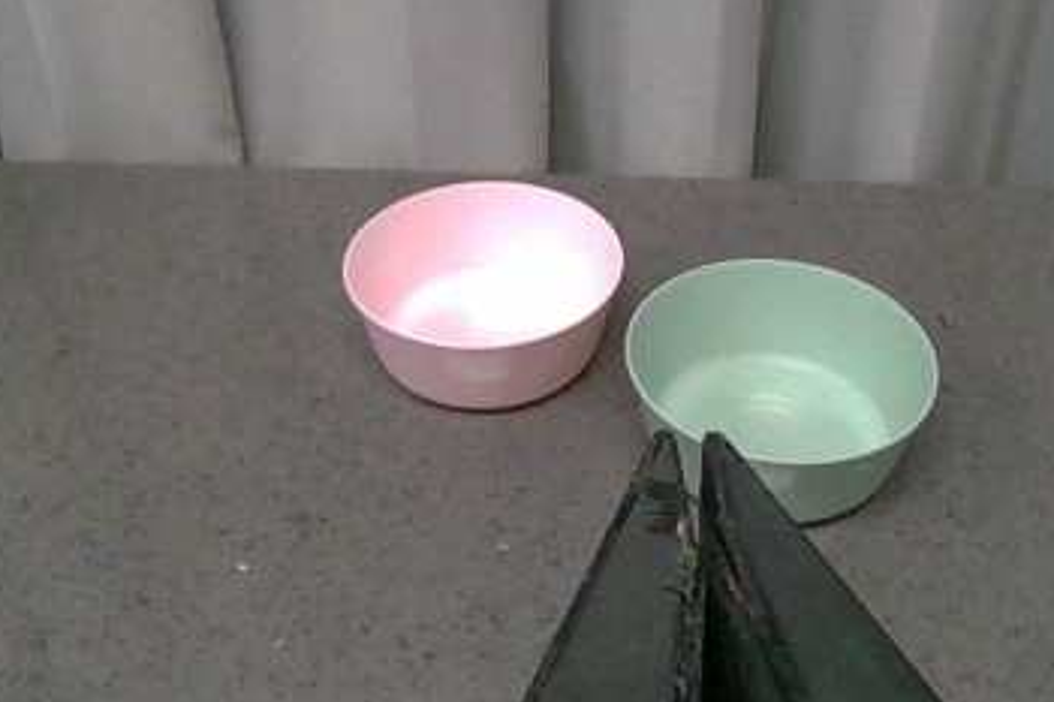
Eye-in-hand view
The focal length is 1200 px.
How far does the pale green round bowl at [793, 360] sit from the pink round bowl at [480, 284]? roughly 15.0 centimetres
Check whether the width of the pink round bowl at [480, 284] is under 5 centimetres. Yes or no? no
